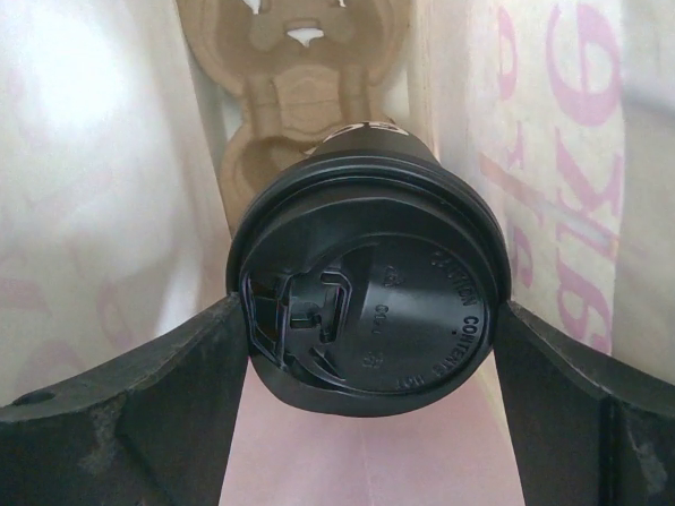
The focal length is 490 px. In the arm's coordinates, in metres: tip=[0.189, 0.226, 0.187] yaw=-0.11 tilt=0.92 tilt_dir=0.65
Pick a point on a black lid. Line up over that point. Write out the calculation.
Black lid: at (368, 277)
Where the gripper would land: (371, 304)
Offset right in the picture: about -0.008 m
Offset up in the picture: about 0.013 m
Picture right, in the arm's axes = (cos(yaw), sin(yaw)) = (cos(-0.11), sin(-0.11)) = (0.994, -0.110)
Picture up, in the arm's axes = (-sin(yaw), cos(yaw)) = (0.110, 0.994)
Move = offset right * picture right + offset up * picture up = -0.008 * (0.994, -0.110) + 0.013 * (0.110, 0.994) = (-0.007, 0.014) m
Target = tip + move = (0.189, 0.226) + (-0.007, 0.014) = (0.182, 0.240) m
Length of the move = sqrt((-0.007)^2 + 0.014^2) = 0.016 m
Lined up before the move (within 0.02 m)? 0.016 < 0.02, so yes
